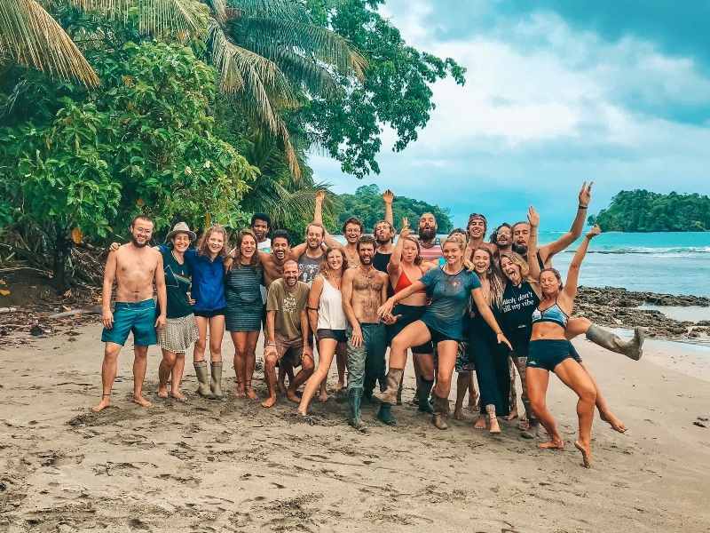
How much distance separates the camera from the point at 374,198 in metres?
50.8

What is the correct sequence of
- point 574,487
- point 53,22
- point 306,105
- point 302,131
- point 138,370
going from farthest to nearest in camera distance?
point 302,131, point 306,105, point 53,22, point 138,370, point 574,487

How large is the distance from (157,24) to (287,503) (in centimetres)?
930

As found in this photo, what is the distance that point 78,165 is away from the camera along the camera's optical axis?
9664 millimetres

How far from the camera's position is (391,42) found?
2153 cm

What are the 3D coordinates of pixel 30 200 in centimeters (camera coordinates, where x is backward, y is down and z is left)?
(-1023, -104, 509)

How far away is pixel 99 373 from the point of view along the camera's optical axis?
7.32 metres

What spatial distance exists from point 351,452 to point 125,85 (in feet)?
25.5

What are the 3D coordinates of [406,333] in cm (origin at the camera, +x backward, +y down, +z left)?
(-602, 62, -47)

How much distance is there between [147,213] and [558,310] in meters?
7.83

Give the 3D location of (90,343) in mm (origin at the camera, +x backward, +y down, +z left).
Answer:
(-9164, 1078, 3708)

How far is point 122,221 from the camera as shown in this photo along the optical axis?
1108cm

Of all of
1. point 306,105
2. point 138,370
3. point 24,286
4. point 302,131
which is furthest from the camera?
point 302,131

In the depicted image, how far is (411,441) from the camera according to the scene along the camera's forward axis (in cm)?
561

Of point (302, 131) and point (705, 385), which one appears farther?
point (302, 131)

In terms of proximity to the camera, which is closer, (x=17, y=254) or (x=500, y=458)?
(x=500, y=458)

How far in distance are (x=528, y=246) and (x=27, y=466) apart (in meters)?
4.42

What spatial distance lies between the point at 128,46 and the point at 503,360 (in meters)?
7.80

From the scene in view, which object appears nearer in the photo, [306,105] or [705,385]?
[705,385]

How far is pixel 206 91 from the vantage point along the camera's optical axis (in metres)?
11.4

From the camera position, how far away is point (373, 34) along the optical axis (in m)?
21.3

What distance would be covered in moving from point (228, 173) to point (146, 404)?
661 cm

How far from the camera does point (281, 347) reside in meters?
6.39
